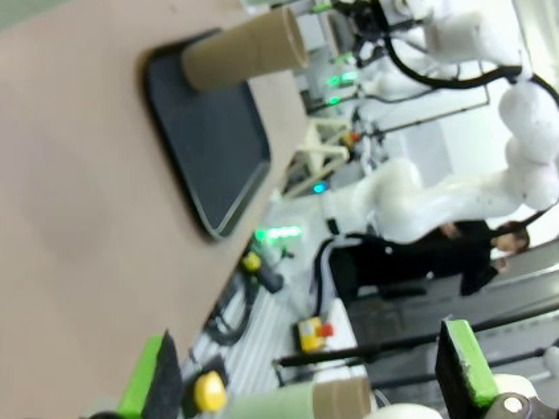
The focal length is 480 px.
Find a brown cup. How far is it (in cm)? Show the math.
Location: (265, 44)
Opposite edges: (234, 26), (250, 77)
Span in pixels = √((250 − 234)² + (77 − 26)²) = 53 px
Actual span ≈ 7.0 cm
Depth = focal length × actual span ÷ span in pixels = 480 × 7.0 ÷ 53 = 63.4 cm
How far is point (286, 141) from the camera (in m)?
1.023
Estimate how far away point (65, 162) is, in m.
0.396
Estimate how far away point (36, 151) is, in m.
0.363
